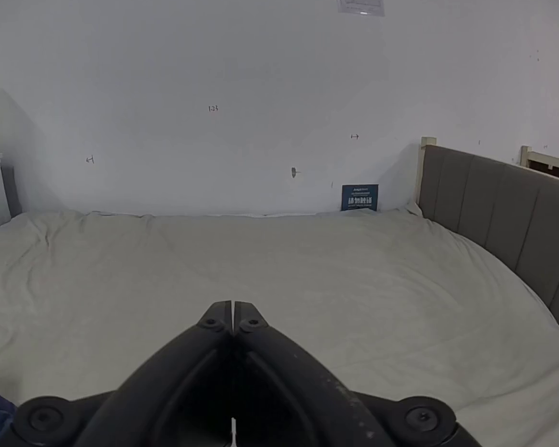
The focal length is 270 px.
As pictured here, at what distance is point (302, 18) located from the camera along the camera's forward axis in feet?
3.062

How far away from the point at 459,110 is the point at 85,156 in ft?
6.194

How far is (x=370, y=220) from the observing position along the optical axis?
3.597 ft

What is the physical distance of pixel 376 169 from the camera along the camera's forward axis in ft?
3.928

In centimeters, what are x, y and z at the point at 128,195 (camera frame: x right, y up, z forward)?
(-71.4, 12.1, 115.4)

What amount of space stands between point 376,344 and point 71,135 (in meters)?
1.477

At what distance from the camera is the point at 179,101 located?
3.358ft

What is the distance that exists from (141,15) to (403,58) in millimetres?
1214

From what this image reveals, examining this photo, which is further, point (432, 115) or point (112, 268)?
point (432, 115)

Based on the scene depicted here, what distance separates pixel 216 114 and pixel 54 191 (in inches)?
39.06

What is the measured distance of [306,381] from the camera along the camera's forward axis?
0.215ft

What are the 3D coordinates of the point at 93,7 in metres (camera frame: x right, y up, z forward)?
(-0.856, 1.011, 0.793)

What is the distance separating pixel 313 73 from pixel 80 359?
1220 mm

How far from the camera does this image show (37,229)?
0.841 meters

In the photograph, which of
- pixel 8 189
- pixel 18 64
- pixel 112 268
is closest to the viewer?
pixel 112 268

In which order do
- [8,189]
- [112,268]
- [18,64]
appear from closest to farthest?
[112,268], [18,64], [8,189]

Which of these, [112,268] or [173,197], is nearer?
[112,268]

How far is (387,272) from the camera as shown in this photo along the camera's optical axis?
71.6 centimetres

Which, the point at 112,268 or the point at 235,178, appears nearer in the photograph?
the point at 112,268

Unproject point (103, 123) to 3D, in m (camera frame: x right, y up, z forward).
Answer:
(-0.815, 0.451, 1.021)

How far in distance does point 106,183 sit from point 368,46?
4.535ft

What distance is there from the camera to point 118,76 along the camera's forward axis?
37.34 inches

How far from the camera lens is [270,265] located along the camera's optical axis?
77.3cm
